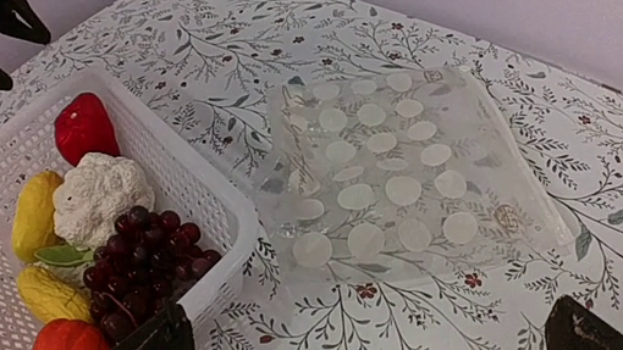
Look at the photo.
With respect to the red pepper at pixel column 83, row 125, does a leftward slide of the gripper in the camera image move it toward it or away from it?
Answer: toward it
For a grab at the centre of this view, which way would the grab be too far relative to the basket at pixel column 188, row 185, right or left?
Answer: right
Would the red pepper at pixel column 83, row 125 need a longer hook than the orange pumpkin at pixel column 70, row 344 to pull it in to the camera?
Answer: yes
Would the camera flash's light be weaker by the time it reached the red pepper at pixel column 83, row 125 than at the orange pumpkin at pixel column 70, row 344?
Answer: yes
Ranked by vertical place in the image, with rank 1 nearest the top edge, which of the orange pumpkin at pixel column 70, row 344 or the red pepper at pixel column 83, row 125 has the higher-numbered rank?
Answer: the orange pumpkin
